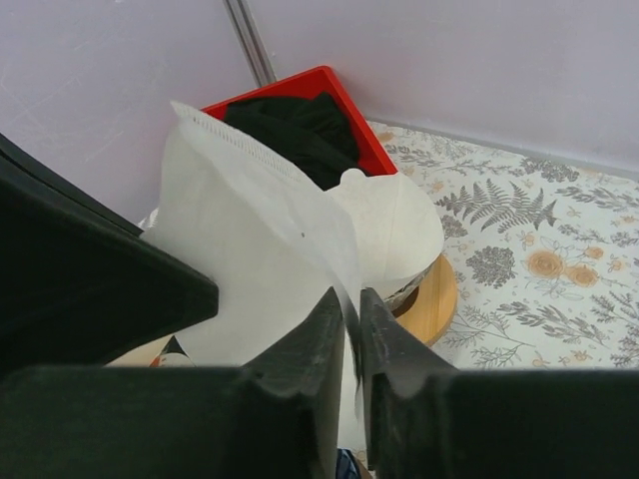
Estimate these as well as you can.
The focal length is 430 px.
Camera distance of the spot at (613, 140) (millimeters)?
Roughly 539 mm.
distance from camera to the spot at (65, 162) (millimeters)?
Roughly 688 mm.
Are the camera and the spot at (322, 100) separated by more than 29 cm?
Yep.
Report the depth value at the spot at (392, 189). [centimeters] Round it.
Roughly 32 cm.
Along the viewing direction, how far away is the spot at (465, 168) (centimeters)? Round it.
Roughly 63 cm.
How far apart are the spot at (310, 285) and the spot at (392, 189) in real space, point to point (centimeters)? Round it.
Roughly 18 cm.
